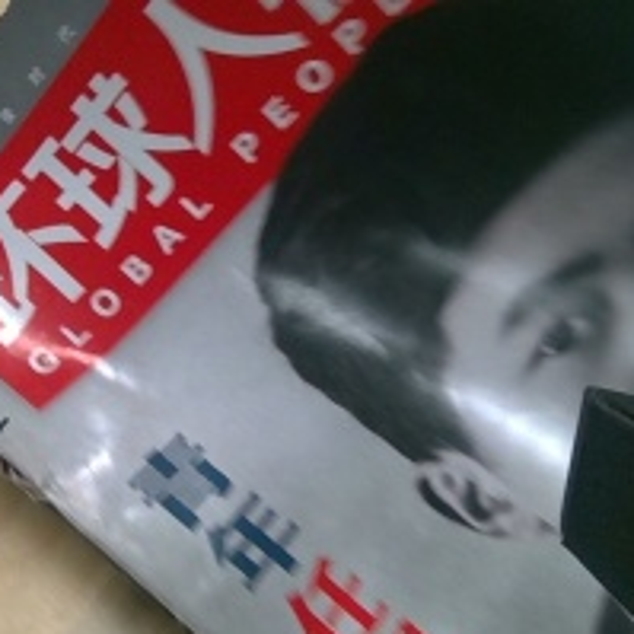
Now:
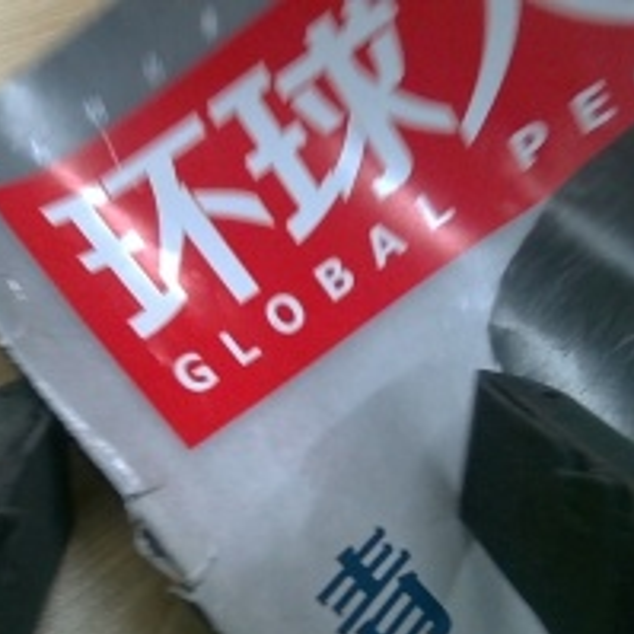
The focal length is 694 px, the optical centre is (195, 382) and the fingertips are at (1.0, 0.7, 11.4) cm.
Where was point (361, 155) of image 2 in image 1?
[135, 179]
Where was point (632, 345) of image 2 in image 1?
[364, 269]
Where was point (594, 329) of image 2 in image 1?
[333, 264]
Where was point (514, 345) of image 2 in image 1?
[274, 288]
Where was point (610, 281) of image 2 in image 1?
[336, 228]
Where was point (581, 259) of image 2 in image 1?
[309, 217]
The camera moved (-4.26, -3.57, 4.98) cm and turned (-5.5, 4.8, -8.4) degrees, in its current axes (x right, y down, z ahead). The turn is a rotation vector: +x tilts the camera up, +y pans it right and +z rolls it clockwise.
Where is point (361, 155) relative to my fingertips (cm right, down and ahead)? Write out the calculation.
Match in image 1: (135, 179)
Lens distortion: small
Without the rotation = (135, 179) rotated by (5.5, -4.8, 8.4) degrees = (110, 91)
Parallax in x = 110 - 361 = -251 px
Pixels from centre = 110 - 195 = -85 px
Depth = (focal length · move right - pixels from centre · move ahead) / parallax = (694 · (-4.26) - (-85) · 4.98) / (-251) = (-2956.44 - (-423.3)) / (-251) = -2533.14 / (-251) = 10.1 cm
Right of the camera = (x - centre x) · depth / focal length = (361 - 195) · 10.1 / 694 = 2.4 cm
Down from the camera = (y - centre y) · depth / focal length = (155 - 382) · 10.1 / 694 = -3.3 cm
Offset = (right, down, depth) - fingertips = (2.4, -3.3, 10.1) - (1.0, 0.7, 11.4) = (1.4, -4.0, -1.3) cm
Between the fingers? no
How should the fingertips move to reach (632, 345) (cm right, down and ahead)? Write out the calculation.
Match in image 1: (364, 269)
Lens distortion: small
Without the rotation = (364, 269) rotated by (5.5, -4.8, 8.4) degrees = (326, 224)
Parallax in x = 326 - 632 = -306 px
Pixels from centre = 326 - 195 = 131 px
Depth = (focal length · move right - pixels from centre · move ahead) / parallax = (694 · (-4.26) - 131 · 4.98) / (-306) = (-2956.44 - 652.38) / (-306) = -3608.82 / (-306) = 11.8 cm
Right of the camera = (x - centre x) · depth / focal length = (632 - 195) · 11.8 / 694 = 7.4 cm
Down from the camera = (y - centre y) · depth / focal length = (345 - 382) · 11.8 / 694 = -0.6 cm
Offset = (right, down, depth) - fingertips = (7.4, -0.6, 11.8) - (1.0, 0.7, 11.4) = (6.4, -1.3, 0.4) cm
Between the fingers? no
